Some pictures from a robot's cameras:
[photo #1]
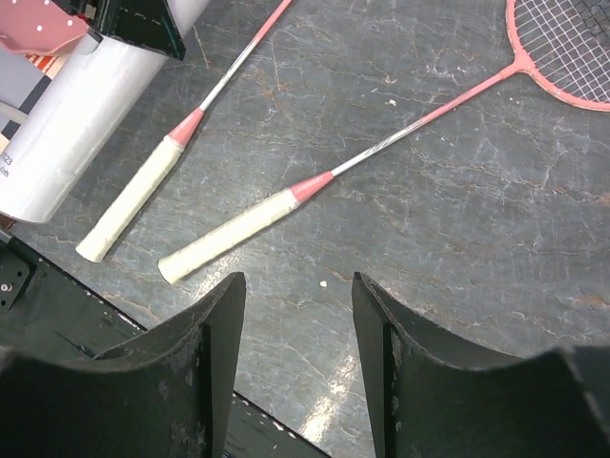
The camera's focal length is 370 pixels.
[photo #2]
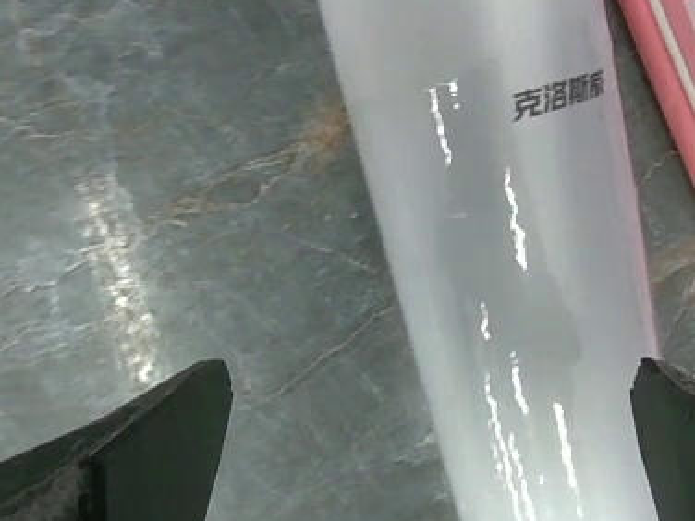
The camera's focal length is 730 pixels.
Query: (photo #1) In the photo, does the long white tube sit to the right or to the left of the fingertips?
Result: left
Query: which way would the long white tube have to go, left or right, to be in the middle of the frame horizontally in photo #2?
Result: left
